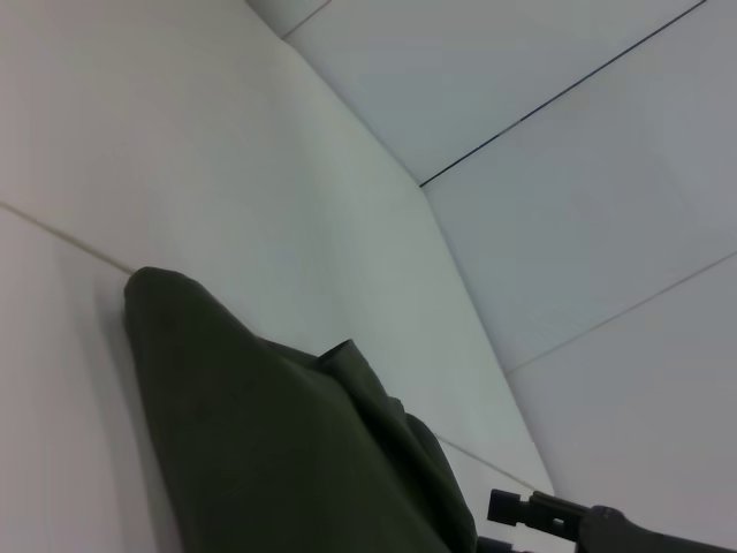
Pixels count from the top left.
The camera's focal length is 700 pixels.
Looking at this photo, what's the depth of the point at (377, 206)? A rough figure will do. Reply in plain English. -> The camera depth at the point at (377, 206) is 90 centimeters.
The point at (636, 287) is how far from the camera? A rough figure will do. Reply in plain English. -> The depth of the point at (636, 287) is 98 centimeters.
What's the distance from my viewpoint to the point at (365, 50)? A rough figure will do. Reply in plain English. -> The range from the camera to the point at (365, 50) is 99 centimeters.
